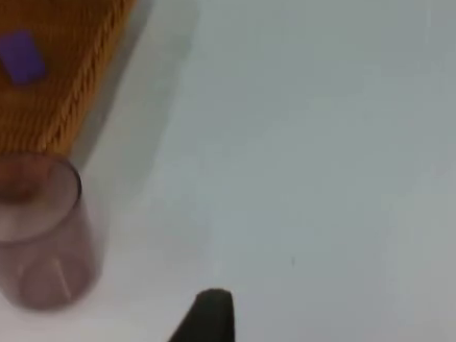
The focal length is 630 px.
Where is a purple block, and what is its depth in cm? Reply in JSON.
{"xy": [17, 50], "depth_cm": 53.8}
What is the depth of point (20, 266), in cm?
35.8
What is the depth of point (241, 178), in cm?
49.6
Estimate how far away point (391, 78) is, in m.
0.586
